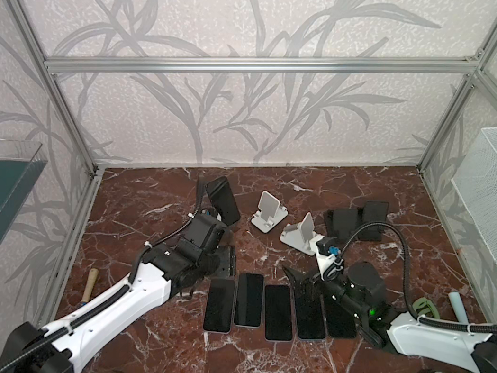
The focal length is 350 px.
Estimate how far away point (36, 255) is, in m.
0.976
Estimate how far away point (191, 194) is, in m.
1.180
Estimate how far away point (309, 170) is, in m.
1.240
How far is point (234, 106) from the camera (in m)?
1.109
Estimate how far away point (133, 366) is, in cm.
82.9
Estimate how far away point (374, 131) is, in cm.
119.3
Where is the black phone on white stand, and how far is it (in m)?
(251, 281), 0.970 m
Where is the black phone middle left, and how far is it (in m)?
(219, 300), 0.954 m
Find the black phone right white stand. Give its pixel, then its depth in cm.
(339, 316), 73.3 cm
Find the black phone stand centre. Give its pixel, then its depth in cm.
(340, 223), 100.5 cm
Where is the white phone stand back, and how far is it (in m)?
(270, 212), 1.036 m
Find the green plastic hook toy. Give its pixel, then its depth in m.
(422, 306), 0.910 m
